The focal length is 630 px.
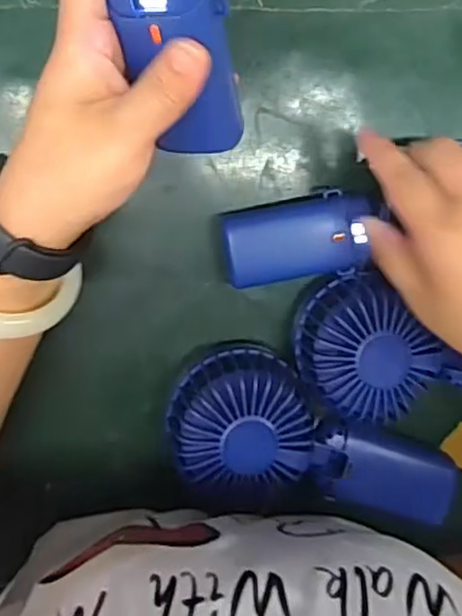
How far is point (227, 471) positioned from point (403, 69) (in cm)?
26.7

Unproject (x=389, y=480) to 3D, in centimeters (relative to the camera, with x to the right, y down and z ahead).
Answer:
(10.0, 10.0, 44.7)

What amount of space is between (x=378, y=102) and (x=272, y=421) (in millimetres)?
206

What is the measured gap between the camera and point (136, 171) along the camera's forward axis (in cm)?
24.6

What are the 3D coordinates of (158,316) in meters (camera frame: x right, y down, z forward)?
(-0.045, 0.000, 0.412)

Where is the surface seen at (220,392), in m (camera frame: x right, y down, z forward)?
(-0.006, 0.041, 0.385)

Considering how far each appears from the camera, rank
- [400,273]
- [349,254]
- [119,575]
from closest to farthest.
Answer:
[119,575] → [400,273] → [349,254]

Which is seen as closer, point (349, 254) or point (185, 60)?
point (185, 60)

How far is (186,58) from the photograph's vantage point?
0.757 feet

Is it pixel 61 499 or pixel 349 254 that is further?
pixel 61 499

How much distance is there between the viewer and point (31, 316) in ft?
1.003

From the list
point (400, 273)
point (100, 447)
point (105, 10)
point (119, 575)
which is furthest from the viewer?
point (100, 447)

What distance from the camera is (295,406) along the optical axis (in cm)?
39.6

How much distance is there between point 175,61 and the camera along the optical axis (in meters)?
0.232

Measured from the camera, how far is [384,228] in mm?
337

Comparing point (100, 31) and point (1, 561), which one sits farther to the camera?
point (1, 561)

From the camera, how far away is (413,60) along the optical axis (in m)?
0.390

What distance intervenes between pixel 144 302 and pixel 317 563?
0.571 feet

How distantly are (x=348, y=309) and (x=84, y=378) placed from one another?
0.548 feet

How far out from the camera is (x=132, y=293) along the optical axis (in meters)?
0.407

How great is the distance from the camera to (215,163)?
39.1cm

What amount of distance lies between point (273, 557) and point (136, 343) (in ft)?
0.506

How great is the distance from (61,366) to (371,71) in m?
0.271
